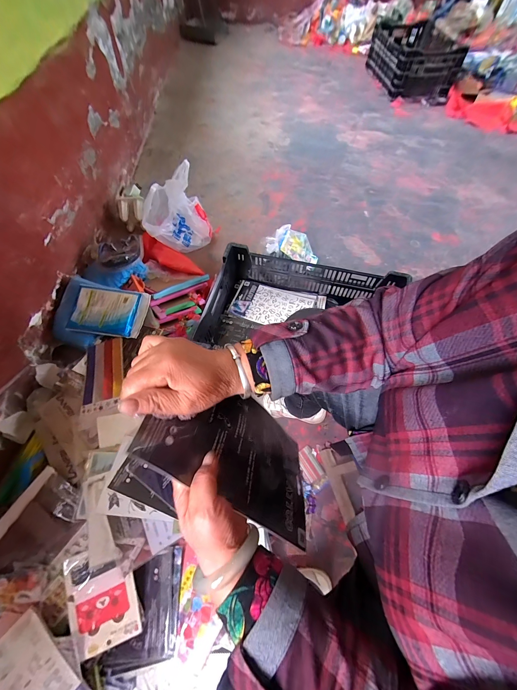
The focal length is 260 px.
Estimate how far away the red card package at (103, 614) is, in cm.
52.3
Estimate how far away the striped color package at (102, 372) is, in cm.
69.5
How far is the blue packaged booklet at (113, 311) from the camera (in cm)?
77.3
